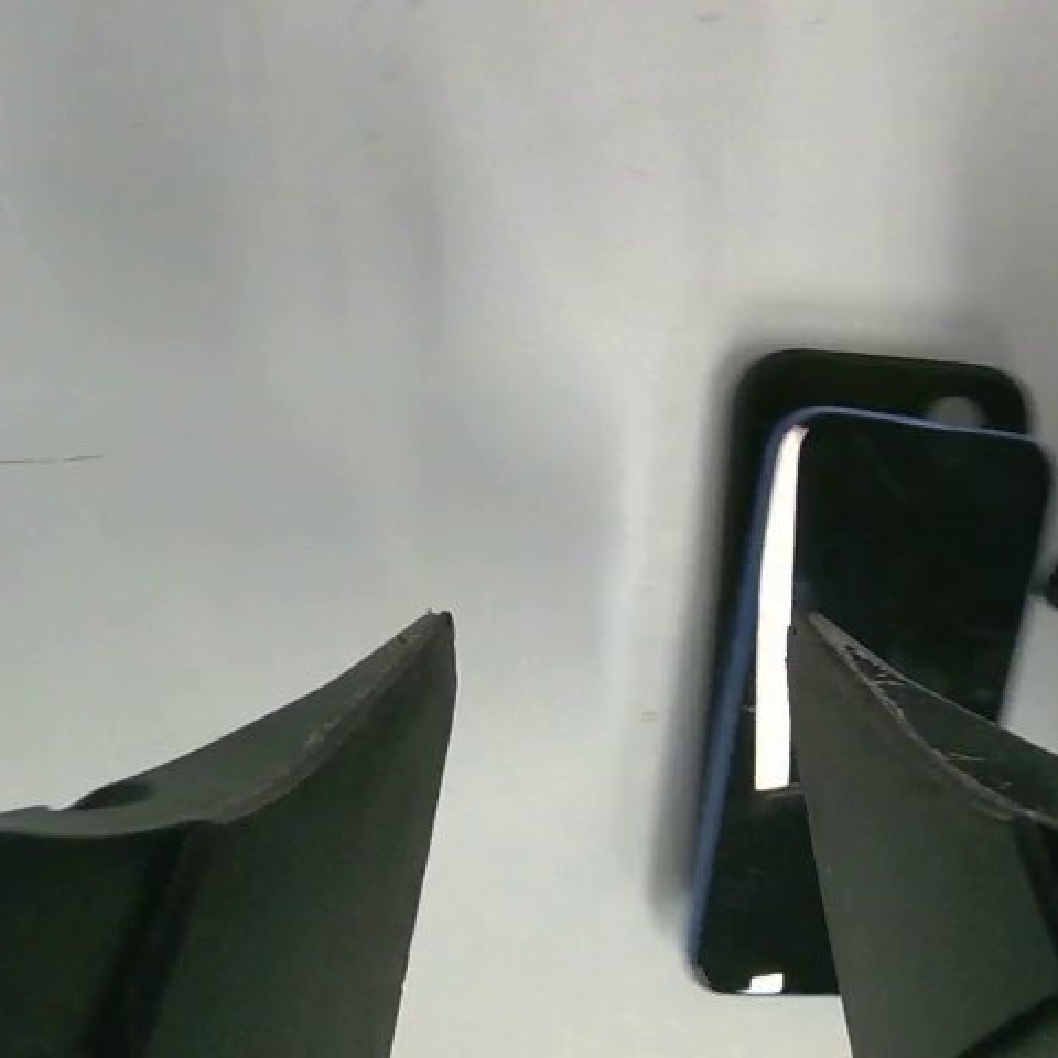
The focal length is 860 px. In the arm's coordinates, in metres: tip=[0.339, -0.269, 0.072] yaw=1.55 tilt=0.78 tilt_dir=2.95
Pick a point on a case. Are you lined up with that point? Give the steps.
Case: pixel (889, 386)
Spot straight below the gripper: (572, 570)
Error right in the picture ≈ 0.077 m
Error up in the picture ≈ 0.044 m
Picture right, in the arm's axes = (cos(yaw), sin(yaw)) = (cos(1.55), sin(1.55)) = (0.021, 1.000)
Picture up, in the arm's axes = (-sin(yaw), cos(yaw)) = (-1.000, 0.021)
Move = error right × picture right + error up × picture up = 0.077 × (0.021, 1.000) + 0.044 × (-1.000, 0.021) = (-0.042, 0.078) m
New position = tip + move = (0.339, -0.269) + (-0.042, 0.078) = (0.297, -0.191) m
Length of the move = √((-0.042)² + 0.078²) = 0.089 m
Lined up (within 0.02 m)? 0.089 ≥ 0.02, so no
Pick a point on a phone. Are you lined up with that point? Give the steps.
Phone: pixel (911, 552)
Spot straight below the gripper: (572, 570)
Error right in the picture ≈ 0.081 m
Error up in the picture ≈ 0.004 m
Picture right, in the arm's axes = (cos(yaw), sin(yaw)) = (cos(1.55), sin(1.55)) = (0.021, 1.000)
Picture up, in the arm's axes = (-sin(yaw), cos(yaw)) = (-1.000, 0.021)
Move = error right × picture right + error up × picture up = 0.081 × (0.021, 1.000) + 0.004 × (-1.000, 0.021) = (-0.002, 0.081) m
New position = tip + move = (0.339, -0.269) + (-0.002, 0.081) = (0.337, -0.188) m
Length of the move = √((-0.002)² + 0.081²) = 0.081 m
Lined up (within 0.02 m)? 0.081 ≥ 0.02, so no
